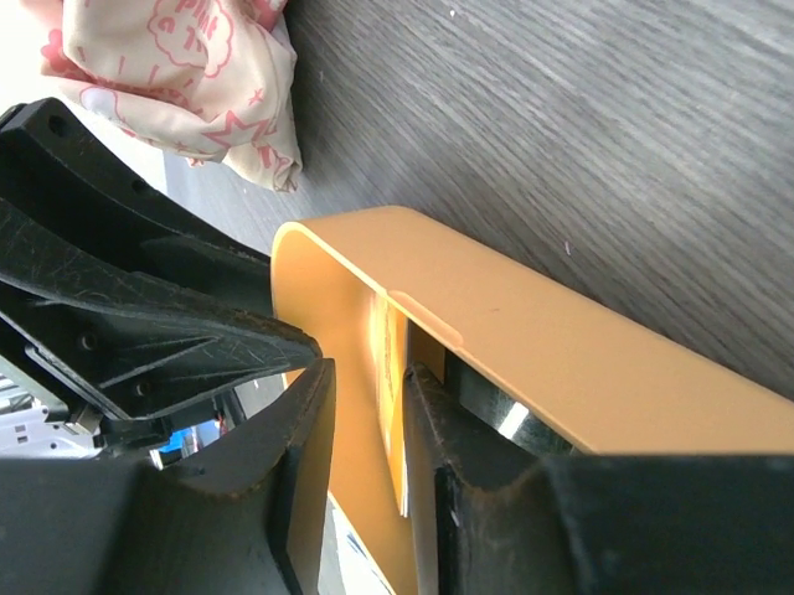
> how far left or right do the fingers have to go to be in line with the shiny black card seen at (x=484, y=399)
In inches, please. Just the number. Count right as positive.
1.3
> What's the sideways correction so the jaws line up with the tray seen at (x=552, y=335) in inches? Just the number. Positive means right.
1.4
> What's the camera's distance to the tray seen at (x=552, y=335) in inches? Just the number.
3.8
